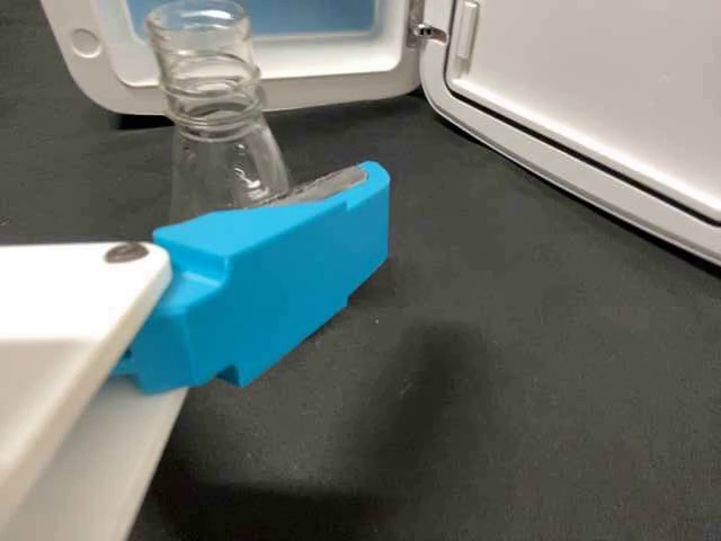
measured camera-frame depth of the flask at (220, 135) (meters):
0.223
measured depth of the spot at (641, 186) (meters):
0.271
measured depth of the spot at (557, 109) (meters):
0.300
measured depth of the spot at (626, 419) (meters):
0.208
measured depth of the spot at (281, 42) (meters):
0.419
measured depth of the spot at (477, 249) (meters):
0.282
